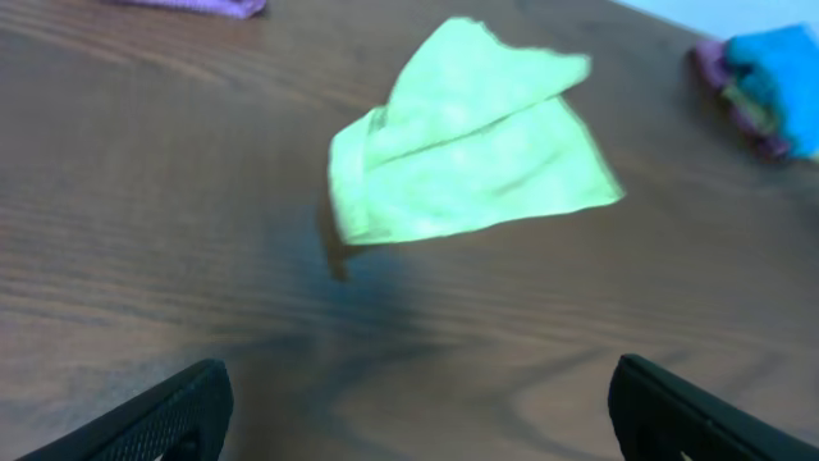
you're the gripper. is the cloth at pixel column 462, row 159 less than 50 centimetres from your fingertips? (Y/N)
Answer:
Y
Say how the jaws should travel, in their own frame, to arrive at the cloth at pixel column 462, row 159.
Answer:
right by 4.2 centimetres, down by 2.5 centimetres and forward by 26.4 centimetres
